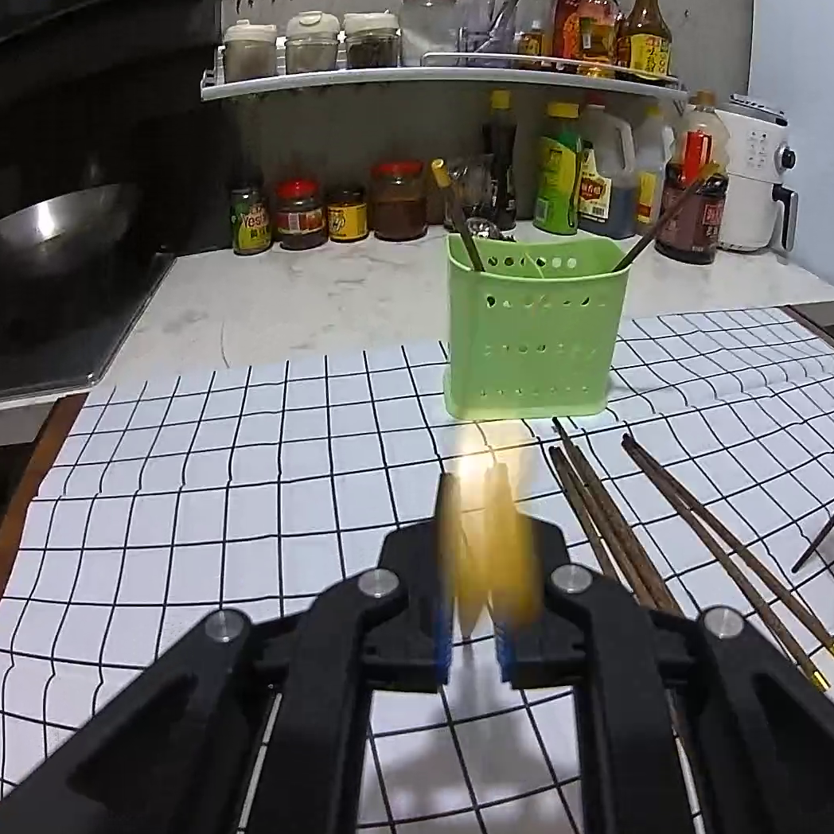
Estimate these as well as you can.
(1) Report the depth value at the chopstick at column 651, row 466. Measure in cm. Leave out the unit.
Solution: 35.3
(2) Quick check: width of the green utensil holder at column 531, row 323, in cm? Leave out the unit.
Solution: 13.2
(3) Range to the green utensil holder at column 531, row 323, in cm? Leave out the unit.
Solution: 36.4
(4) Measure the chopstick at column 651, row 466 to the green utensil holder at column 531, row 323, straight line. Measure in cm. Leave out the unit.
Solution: 14.4
